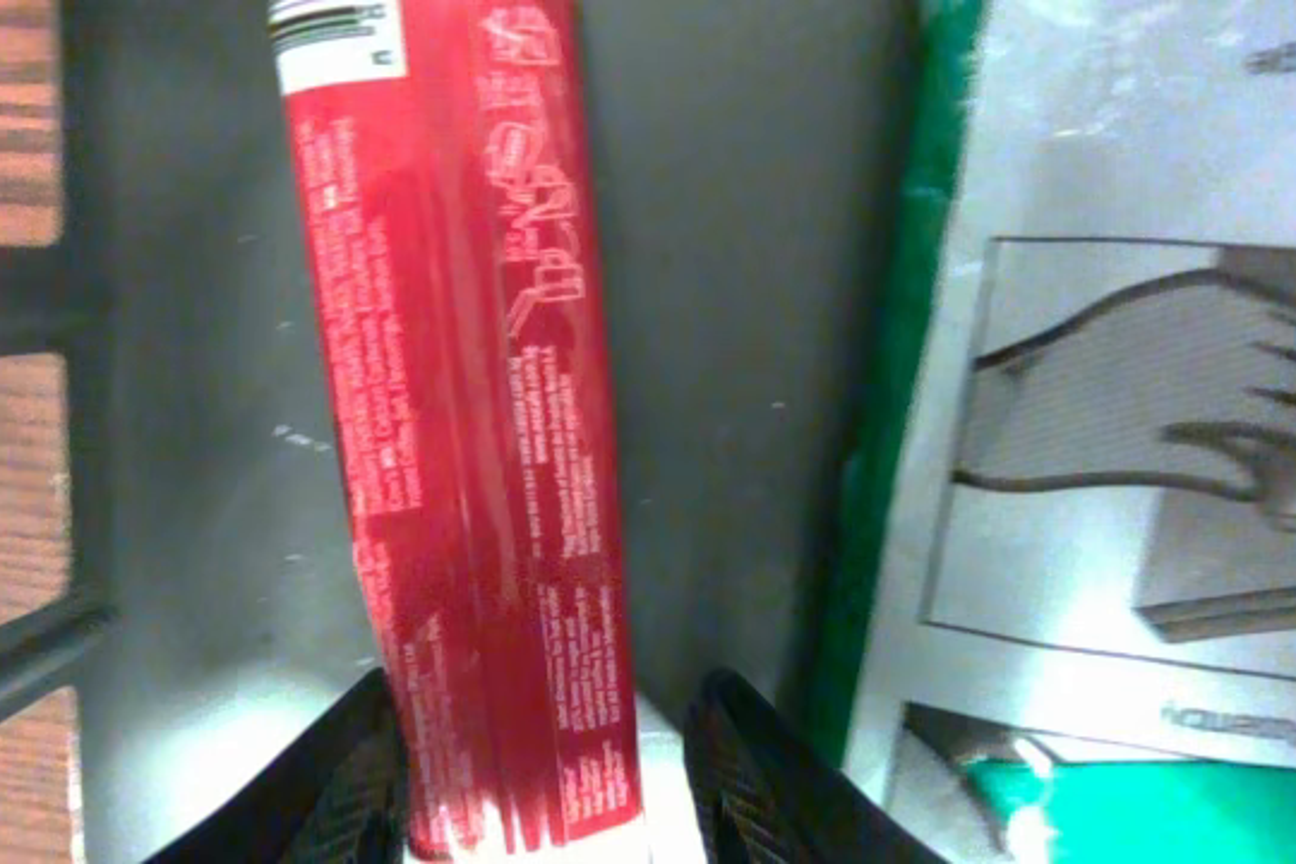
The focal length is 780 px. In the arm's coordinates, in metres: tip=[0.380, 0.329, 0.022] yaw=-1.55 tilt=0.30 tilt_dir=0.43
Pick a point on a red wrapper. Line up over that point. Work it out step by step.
Red wrapper: pixel (430, 85)
Where the gripper would land: (543, 709)
Offset right in the image: about -0.012 m
Offset up in the image: about 0.071 m
Image right, in the arm's axes = (cos(yaw), sin(yaw)) = (cos(-1.55), sin(-1.55)) = (0.021, -1.000)
Image up, in the arm's axes = (-sin(yaw), cos(yaw)) = (1.000, 0.021)
Move = offset right * image right + offset up * image up = -0.012 * (0.021, -1.000) + 0.071 * (1.000, 0.021) = (0.071, 0.013) m
Target = tip + move = (0.380, 0.329) + (0.071, 0.013) = (0.451, 0.342) m
Distance to move = sqrt(0.071^2 + 0.013^2) = 0.072 m
Lined up to begin with (within 0.02 m)? 0.072 >= 0.02, so no
